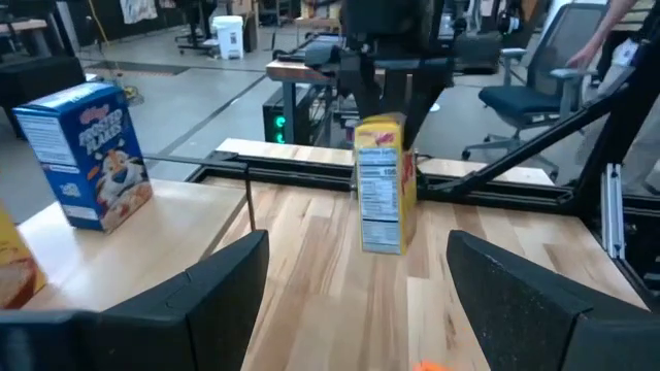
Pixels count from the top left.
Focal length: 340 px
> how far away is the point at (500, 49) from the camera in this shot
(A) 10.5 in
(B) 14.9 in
(A) 10.5 in
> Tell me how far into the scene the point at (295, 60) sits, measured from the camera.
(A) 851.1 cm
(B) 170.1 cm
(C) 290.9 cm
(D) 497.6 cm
(B) 170.1 cm
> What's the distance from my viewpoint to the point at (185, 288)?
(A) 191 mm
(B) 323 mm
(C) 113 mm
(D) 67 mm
(D) 67 mm
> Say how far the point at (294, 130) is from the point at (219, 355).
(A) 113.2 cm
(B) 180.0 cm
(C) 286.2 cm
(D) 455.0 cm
(B) 180.0 cm
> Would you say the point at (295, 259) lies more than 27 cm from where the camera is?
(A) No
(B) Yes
(B) Yes
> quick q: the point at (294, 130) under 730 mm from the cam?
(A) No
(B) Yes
(A) No
